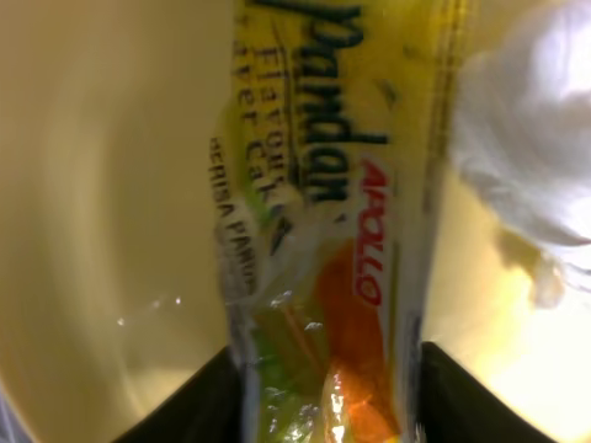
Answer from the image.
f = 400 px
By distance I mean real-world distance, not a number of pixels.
- Any idea how far the point at <260, 140> is from the point at <558, 401>? Reply in plain English.
- approx 10.3 centimeters
- Guess how far the point at <558, 401> is from the lens. Reply in plain English.
- It's 10.1 centimeters away.
- what depth is the point at <111, 332> at
Reply in plain English.
- Roughly 9.3 centimeters from the viewpoint.
- What depth does the camera see the point at <161, 387> at? Reply in plain English.
- Close to 9.8 centimeters.
- Let me know the depth of the point at <25, 404>. Reply in plain English.
- Approximately 8.5 centimeters.
- distance from camera to the point at <248, 390>? Reply in plain English.
- 8.0 centimeters.
- How far off is the point at <260, 140> from whoever took this picture? Reply in plain English.
- Somewhere near 7.5 centimeters.
